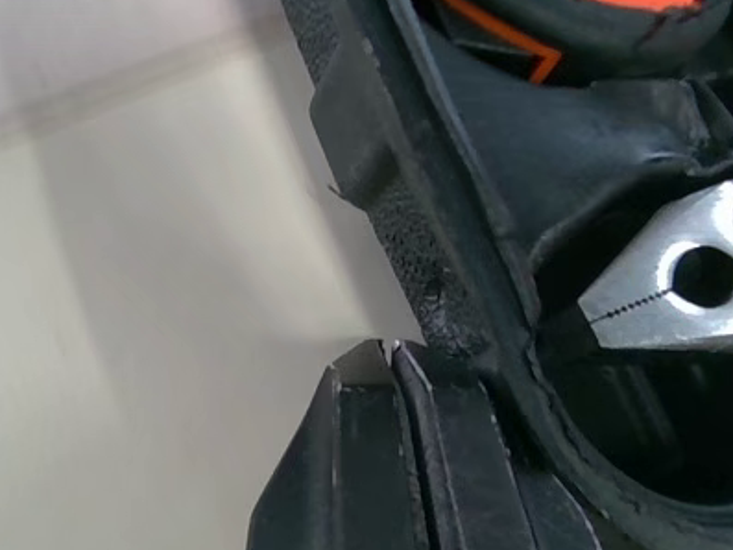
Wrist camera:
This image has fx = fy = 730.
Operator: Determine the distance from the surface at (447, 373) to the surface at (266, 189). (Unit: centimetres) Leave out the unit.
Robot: 5.0
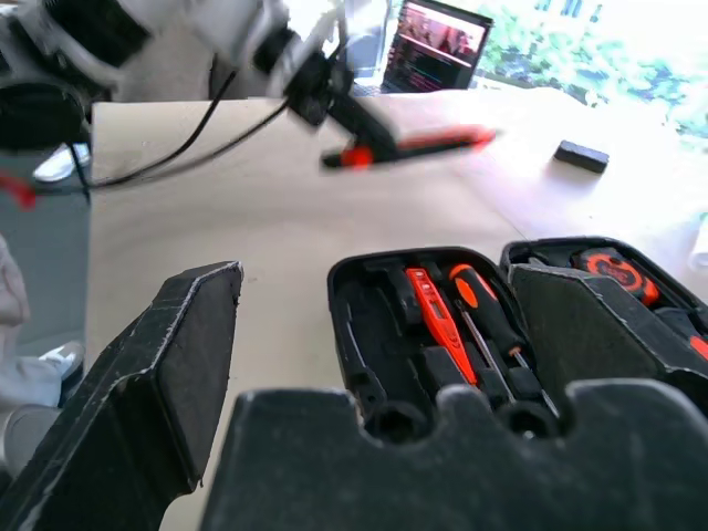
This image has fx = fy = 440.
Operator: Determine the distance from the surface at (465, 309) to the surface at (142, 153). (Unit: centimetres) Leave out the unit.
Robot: 35.8
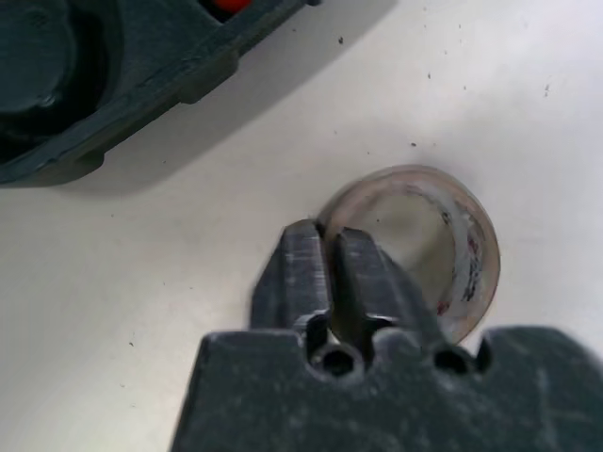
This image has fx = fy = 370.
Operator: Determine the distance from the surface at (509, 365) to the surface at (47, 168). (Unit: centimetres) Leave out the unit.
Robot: 9.7
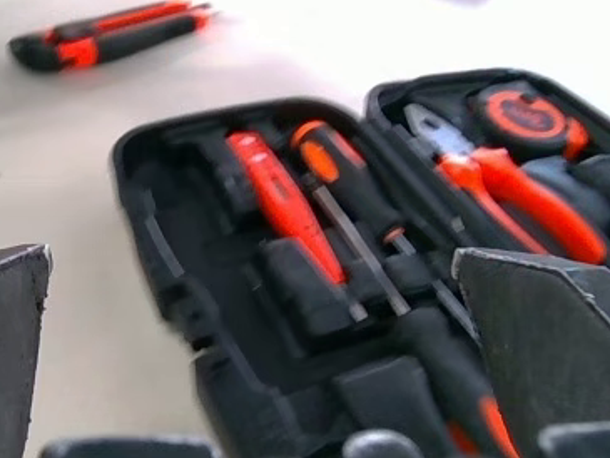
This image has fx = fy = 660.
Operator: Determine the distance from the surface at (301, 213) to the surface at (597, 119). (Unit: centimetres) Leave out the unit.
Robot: 20.8
